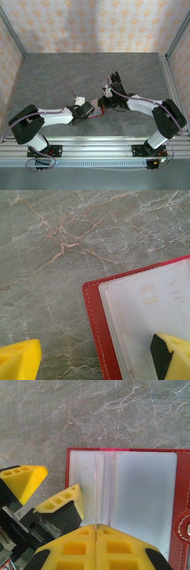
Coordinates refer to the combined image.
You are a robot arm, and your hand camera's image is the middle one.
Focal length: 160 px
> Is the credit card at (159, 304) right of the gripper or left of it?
right
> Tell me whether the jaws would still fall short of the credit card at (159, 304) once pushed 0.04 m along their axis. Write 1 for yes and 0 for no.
0
